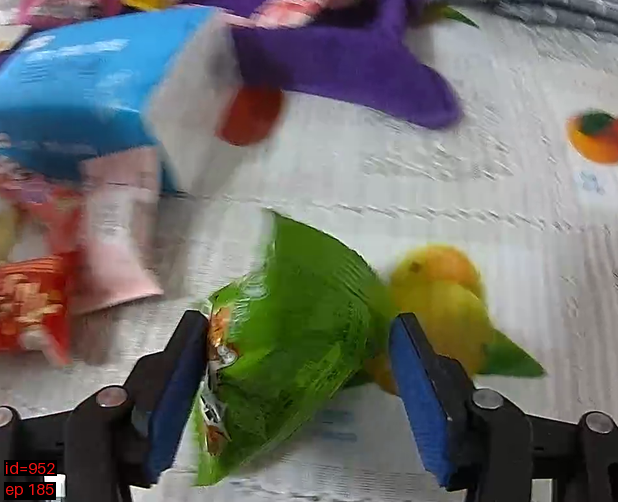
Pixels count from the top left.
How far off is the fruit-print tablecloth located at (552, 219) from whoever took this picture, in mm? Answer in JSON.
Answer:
{"estimate_mm": 162}
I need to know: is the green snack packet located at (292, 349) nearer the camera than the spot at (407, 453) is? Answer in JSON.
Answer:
{"estimate": true}
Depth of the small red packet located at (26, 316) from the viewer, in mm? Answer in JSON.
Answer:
{"estimate_mm": 137}
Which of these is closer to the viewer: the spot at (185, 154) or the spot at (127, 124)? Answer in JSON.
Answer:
{"estimate": "spot at (127, 124)"}
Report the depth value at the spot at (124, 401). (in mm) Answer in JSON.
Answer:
{"estimate_mm": 72}
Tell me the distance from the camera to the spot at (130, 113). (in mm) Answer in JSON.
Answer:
{"estimate_mm": 147}
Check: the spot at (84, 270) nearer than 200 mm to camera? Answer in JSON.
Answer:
{"estimate": true}
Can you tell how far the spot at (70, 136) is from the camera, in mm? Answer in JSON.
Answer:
{"estimate_mm": 168}
